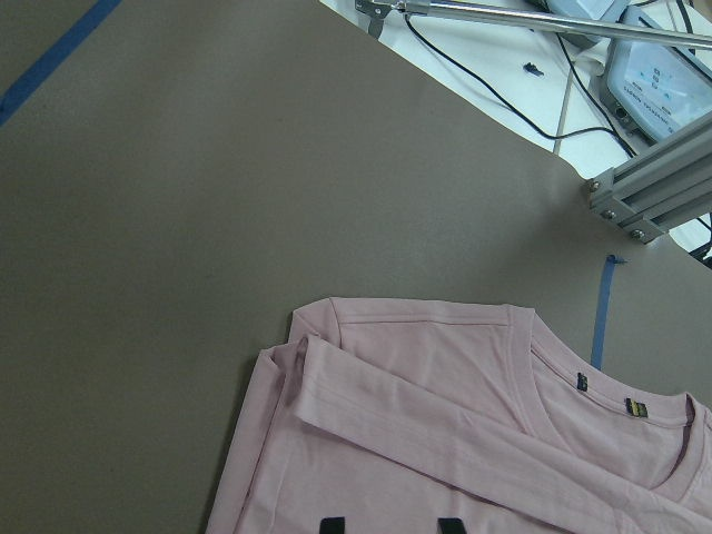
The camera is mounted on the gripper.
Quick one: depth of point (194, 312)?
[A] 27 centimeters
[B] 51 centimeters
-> A
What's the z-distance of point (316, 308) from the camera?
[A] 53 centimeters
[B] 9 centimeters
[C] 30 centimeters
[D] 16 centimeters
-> C
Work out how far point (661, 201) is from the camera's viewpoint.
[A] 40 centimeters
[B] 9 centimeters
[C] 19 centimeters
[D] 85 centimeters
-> A
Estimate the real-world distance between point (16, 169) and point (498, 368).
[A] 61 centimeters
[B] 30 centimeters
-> B
